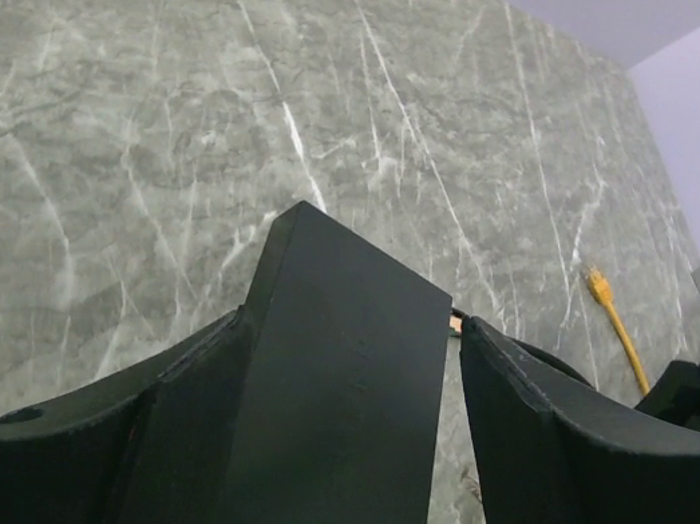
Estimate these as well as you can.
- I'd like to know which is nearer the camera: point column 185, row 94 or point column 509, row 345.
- Point column 509, row 345.
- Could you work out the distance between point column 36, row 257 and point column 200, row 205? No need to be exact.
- 66 mm.
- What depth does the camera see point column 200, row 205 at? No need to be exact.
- 228 mm.
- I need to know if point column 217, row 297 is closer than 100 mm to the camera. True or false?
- False.
